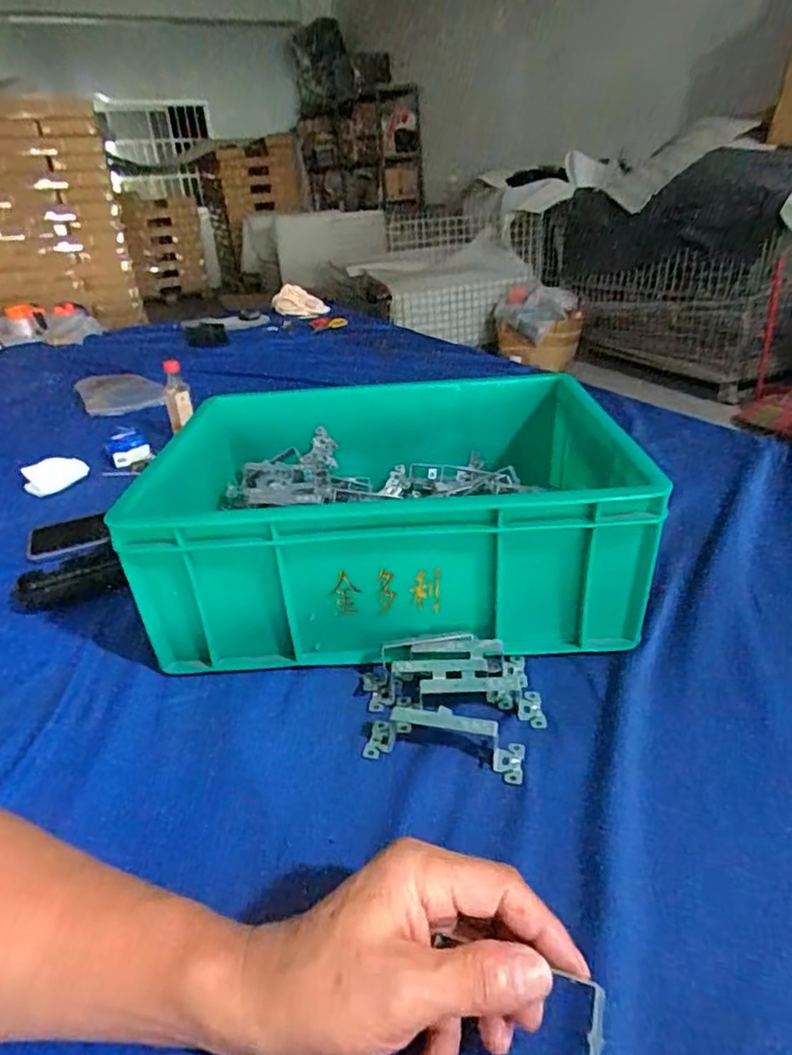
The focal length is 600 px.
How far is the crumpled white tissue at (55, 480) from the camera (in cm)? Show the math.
Edges: (23, 488), (86, 464)
True size ≈ 9.2 cm
Apparent size = √((86 - 23)² + (488 - 464)²) = 67 px
Distance from the camera = focal length · true size / apparent size = 600 · 9.2 / 67 = 82.4 cm
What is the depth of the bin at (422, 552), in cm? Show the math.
Edges: (105, 520), (670, 491)
True size ≈ 54.4 cm
Apparent size = √((670 - 105)² + (520 - 491)²) = 566 px
Distance from the camera = focal length · true size / apparent size = 600 · 54.4 / 566 = 57.7 cm
